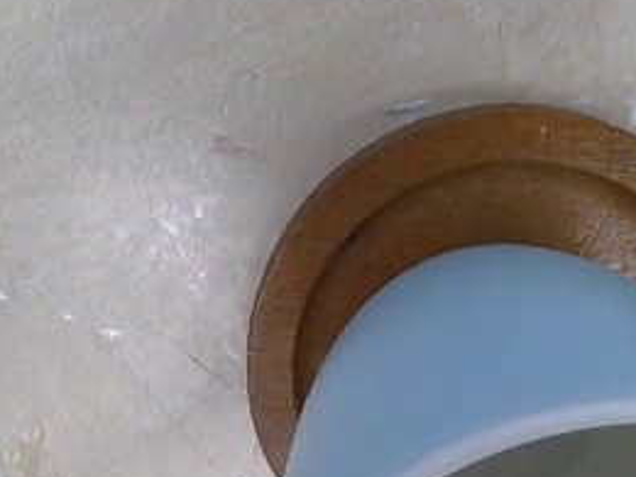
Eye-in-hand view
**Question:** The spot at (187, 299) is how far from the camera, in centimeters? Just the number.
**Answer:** 20.8

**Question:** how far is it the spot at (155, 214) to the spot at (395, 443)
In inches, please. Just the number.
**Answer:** 4.3

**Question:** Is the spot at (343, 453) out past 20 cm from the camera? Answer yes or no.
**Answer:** no

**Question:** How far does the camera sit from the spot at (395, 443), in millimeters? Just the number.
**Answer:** 106

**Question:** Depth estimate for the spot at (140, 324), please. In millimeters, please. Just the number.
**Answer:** 210

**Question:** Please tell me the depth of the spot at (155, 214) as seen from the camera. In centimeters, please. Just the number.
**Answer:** 20.4

